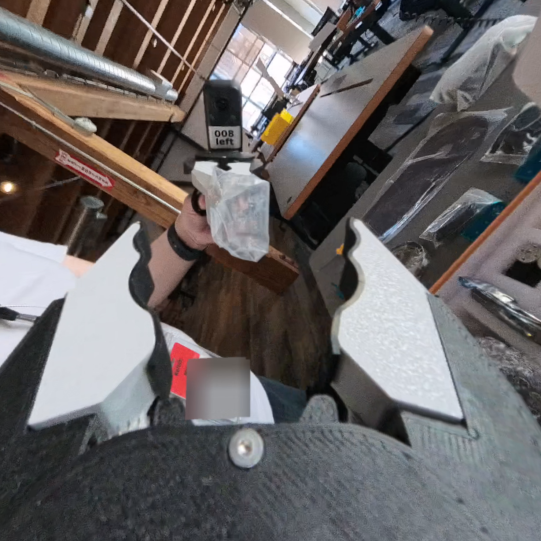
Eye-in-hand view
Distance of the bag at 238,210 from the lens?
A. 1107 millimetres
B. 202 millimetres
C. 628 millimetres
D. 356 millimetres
B
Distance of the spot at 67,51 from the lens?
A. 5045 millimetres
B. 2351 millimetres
B
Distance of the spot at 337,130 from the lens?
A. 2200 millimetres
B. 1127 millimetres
B
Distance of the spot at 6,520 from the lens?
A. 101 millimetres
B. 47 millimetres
B
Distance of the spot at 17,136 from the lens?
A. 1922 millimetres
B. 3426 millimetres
A
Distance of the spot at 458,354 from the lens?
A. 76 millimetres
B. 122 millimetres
A
